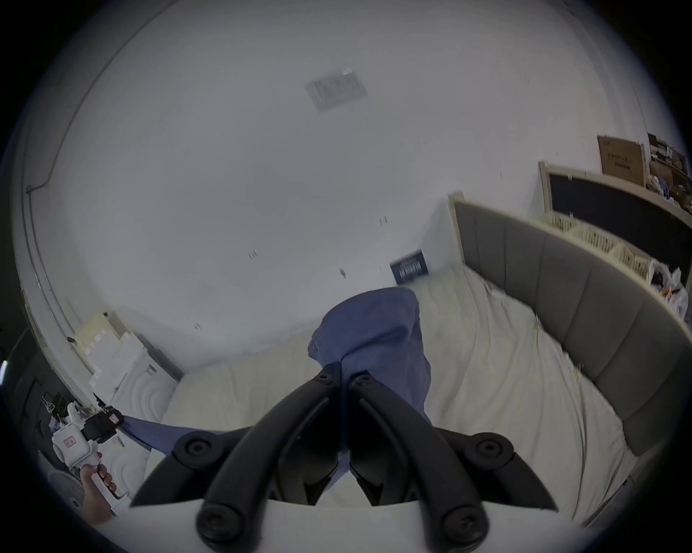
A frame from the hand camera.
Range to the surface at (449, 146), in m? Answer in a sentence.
The surface at (449, 146) appears at a camera distance of 0.768 meters.
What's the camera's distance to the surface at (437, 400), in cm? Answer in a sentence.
The camera sees the surface at (437, 400) at a depth of 44.4 centimeters.
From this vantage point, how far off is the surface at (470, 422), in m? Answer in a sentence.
The z-distance from the camera to the surface at (470, 422) is 0.348 meters.
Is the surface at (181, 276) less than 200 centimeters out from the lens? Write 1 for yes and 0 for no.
1
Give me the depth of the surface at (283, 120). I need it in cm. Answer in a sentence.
The surface at (283, 120) has a depth from the camera of 67.1 centimeters.
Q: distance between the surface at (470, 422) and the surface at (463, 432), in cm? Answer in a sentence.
distance from the surface at (470, 422) to the surface at (463, 432) is roughly 3.0 centimeters
